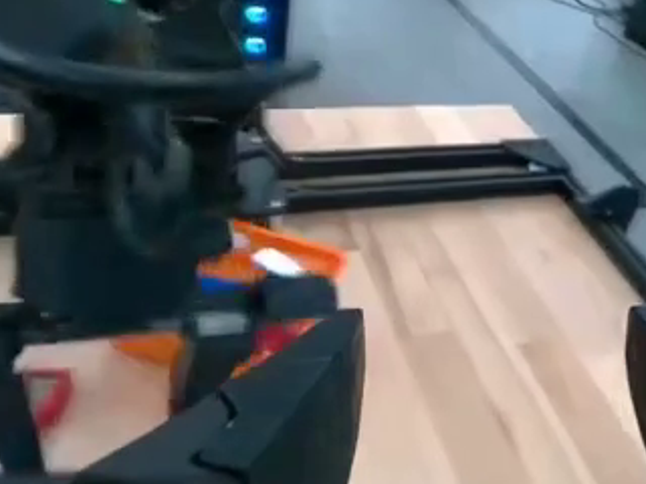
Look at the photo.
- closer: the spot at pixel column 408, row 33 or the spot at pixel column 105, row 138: The spot at pixel column 105, row 138.
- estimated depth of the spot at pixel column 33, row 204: 0.230 m.
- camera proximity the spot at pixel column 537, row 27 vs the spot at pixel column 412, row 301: The spot at pixel column 412, row 301.
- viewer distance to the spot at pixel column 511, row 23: 3.337 m.
